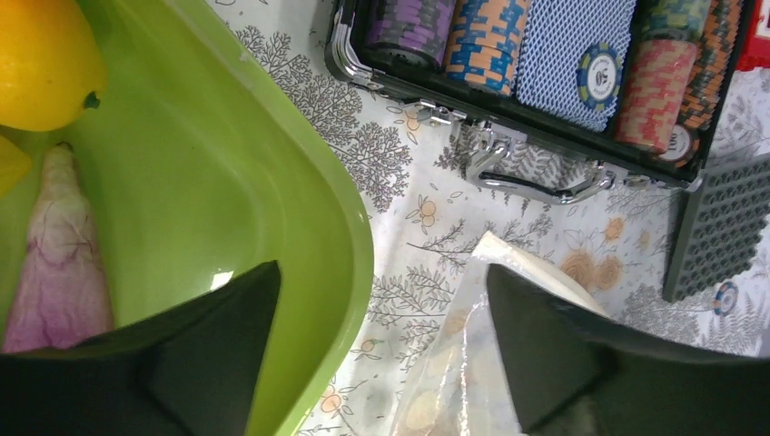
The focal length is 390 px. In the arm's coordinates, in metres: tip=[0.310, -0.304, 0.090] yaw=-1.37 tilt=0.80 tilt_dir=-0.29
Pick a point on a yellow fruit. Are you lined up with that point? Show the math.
Yellow fruit: at (52, 64)
Spot straight below the gripper: (322, 232)
Gap right in the image ≈ -0.098 m
Gap up in the image ≈ 0.071 m
Image right, in the arm's axes = (cos(yaw), sin(yaw)) = (cos(-1.37), sin(-1.37)) = (0.199, -0.980)
Image up, in the arm's axes = (-sin(yaw), cos(yaw)) = (0.980, 0.199)
Move = gap right · image right + gap up · image up = -0.098 · (0.199, -0.980) + 0.071 · (0.980, 0.199) = (0.050, 0.110) m
New position = tip + move = (0.310, -0.304) + (0.050, 0.110) = (0.360, -0.194) m
Distance to move = √(0.050² + 0.110²) = 0.121 m
Lined up (within 0.02 m)? 0.121 ≥ 0.02, so no
